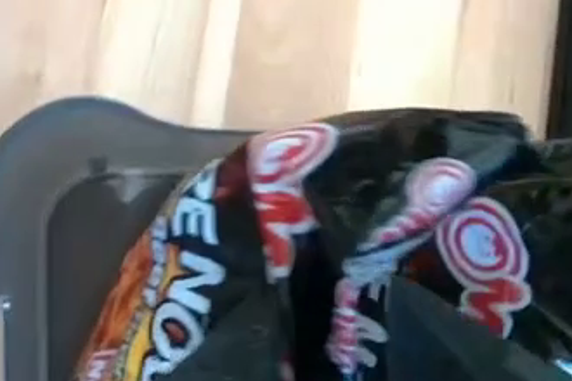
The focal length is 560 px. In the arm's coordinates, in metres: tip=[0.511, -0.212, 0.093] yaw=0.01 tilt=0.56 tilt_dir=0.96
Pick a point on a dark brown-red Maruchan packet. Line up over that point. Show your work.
Dark brown-red Maruchan packet: pixel (323, 317)
Spot straight below the gripper: (318, 315)
Offset right in the image: about -0.002 m
Offset up in the image: about 0.000 m
Image right, in the arm's axes = (cos(yaw), sin(yaw)) = (cos(0.01), sin(0.01)) = (1.000, 0.010)
Image up, in the arm's axes = (-sin(yaw), cos(yaw)) = (-0.010, 1.000)
Move = offset right * image right + offset up * image up = -0.002 * (1.000, 0.010) + 0.000 * (-0.010, 1.000) = (-0.002, 0.000) m
Goal = tip + move = (0.511, -0.212) + (-0.002, 0.000) = (0.509, -0.212) m
Distance to move = sqrt((-0.002)^2 + 0.000^2) = 0.002 m
Lined up already (within 0.02 m)? 0.002 < 0.02, so yes
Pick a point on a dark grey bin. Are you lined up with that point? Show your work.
Dark grey bin: pixel (18, 239)
Spot straight below the gripper: (318, 315)
Offset right in the image: about -0.060 m
Offset up in the image: about 0.017 m
Image right, in the arm's axes = (cos(yaw), sin(yaw)) = (cos(0.01), sin(0.01)) = (1.000, 0.010)
Image up, in the arm's axes = (-sin(yaw), cos(yaw)) = (-0.010, 1.000)
Move = offset right * image right + offset up * image up = -0.060 * (1.000, 0.010) + 0.017 * (-0.010, 1.000) = (-0.060, 0.016) m
Goal = tip + move = (0.511, -0.212) + (-0.060, 0.016) = (0.451, -0.196) m
Distance to move = sqrt((-0.060)^2 + 0.016^2) = 0.062 m
Lined up (within 0.02 m)? 0.062 >= 0.02, so no
